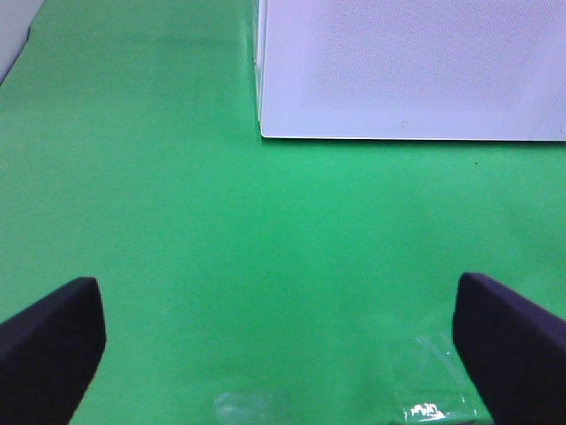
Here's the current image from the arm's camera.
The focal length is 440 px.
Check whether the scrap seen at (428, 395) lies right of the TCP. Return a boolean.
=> True
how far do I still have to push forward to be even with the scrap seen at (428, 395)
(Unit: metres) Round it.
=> 0.16 metres.
